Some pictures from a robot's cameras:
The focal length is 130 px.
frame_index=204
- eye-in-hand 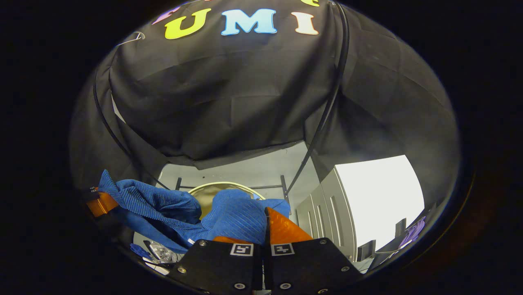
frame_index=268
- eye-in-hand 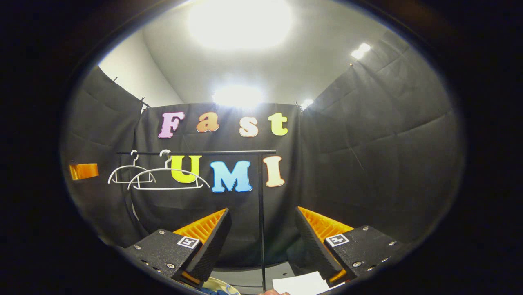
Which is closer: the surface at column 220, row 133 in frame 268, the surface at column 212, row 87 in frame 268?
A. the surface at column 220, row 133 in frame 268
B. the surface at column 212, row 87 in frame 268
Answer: A
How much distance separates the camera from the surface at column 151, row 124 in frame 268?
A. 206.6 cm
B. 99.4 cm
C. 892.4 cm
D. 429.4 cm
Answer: B
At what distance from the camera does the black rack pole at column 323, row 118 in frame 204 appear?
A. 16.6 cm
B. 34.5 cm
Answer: B
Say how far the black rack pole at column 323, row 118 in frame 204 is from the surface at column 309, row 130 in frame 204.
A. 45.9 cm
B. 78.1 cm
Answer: B
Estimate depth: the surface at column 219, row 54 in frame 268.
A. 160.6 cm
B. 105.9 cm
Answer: A
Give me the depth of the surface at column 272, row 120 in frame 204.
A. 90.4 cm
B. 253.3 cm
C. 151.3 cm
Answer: A
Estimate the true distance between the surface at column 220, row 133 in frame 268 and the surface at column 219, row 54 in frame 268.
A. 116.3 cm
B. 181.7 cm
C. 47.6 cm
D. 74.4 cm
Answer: B
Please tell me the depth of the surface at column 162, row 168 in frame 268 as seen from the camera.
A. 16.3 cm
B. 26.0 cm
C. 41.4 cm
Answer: C
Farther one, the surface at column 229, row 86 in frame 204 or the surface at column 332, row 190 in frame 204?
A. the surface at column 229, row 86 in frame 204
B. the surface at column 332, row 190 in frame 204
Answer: A
